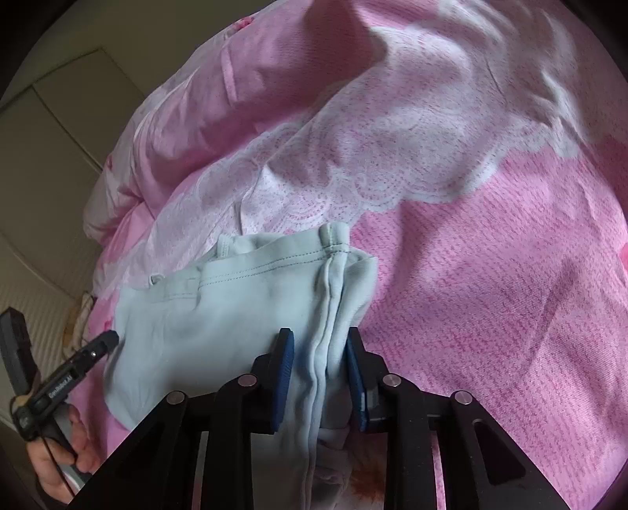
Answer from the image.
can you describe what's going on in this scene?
a black gripper with blue-edged tips is reaching toward a pale grey-blue piece of clothing lying on pink and white patterned bedding. at the left, a person's hand is holding another black device, with a padded beige panel behind it.
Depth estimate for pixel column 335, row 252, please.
0.123 m
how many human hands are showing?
there's one hand showing.
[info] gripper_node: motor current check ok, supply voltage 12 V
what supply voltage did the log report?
the log reported a supply voltage of 12 V.
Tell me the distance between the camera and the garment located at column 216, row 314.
0.154 m
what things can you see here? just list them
folded garment, pink and white bedding, padded headboard, black grippers, a hand
